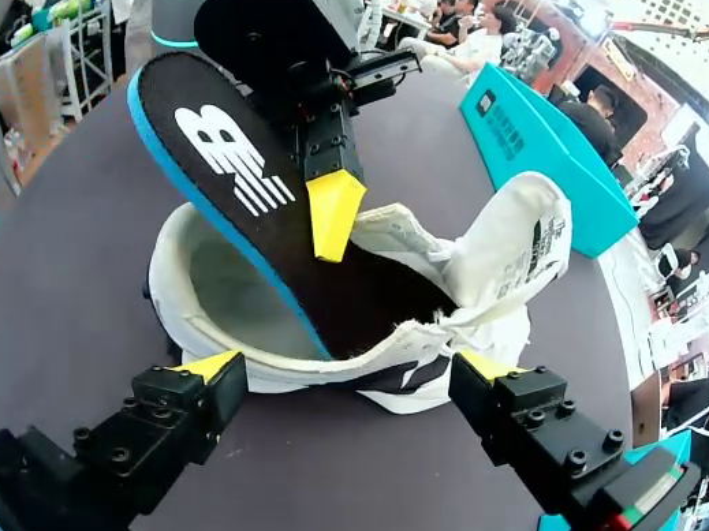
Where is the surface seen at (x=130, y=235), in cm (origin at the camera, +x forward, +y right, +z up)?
(19.4, -19.5, 2.4)

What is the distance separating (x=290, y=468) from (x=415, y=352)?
0.12 meters

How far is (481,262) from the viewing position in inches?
5.88

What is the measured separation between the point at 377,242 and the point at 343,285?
3.3 centimetres

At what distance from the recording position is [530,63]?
118.80 inches

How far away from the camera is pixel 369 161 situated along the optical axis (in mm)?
340

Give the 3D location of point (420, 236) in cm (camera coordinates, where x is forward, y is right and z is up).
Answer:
(14.8, 3.5, 1.5)

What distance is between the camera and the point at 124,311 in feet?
0.54

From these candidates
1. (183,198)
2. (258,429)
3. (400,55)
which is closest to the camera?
(400,55)

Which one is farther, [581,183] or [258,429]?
[581,183]

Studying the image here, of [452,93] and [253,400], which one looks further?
[452,93]

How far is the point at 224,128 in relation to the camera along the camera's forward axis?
8.4cm

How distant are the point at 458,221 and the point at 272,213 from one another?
288 mm

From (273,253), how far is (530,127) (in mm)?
432

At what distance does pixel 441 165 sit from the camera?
1.288 ft

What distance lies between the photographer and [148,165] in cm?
23.2

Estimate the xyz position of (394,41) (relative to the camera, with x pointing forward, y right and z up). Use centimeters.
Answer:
(195.2, 36.0, 196.4)

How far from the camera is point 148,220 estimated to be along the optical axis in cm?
20.7

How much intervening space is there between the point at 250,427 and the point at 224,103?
18.9cm

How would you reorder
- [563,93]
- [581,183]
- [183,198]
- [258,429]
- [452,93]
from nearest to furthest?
[258,429] → [183,198] → [581,183] → [452,93] → [563,93]

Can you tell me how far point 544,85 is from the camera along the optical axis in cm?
350.7

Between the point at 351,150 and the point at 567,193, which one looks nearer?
the point at 351,150

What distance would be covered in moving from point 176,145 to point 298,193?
0.204 ft
